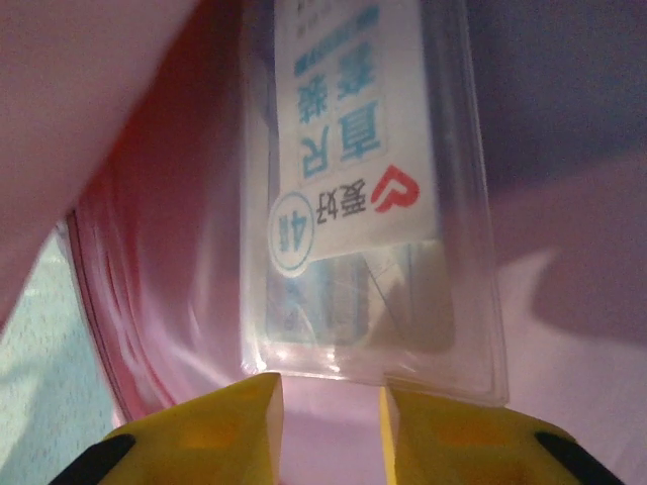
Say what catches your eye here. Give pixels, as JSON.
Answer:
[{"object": "clear packet", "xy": [363, 192]}]

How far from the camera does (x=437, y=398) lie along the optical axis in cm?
7.6

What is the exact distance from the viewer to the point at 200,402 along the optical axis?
0.075 meters

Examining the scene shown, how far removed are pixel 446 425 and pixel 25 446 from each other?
0.399 metres

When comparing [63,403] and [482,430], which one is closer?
[482,430]

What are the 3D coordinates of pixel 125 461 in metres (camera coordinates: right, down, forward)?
(-0.029, 0.032, 0.057)

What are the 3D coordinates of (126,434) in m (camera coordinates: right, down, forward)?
(-0.033, 0.031, 0.064)

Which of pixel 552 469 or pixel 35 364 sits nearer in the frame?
pixel 552 469

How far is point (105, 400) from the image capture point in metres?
0.274

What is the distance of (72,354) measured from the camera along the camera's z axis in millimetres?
304

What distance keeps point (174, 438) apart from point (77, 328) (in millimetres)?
292

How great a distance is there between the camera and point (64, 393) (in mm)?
306

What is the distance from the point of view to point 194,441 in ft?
0.234

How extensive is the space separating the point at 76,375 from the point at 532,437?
0.331m

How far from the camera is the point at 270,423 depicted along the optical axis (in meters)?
0.078

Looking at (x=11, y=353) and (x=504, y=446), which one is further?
(x=11, y=353)

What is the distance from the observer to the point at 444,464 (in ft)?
0.184

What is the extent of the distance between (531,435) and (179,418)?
5.9 cm
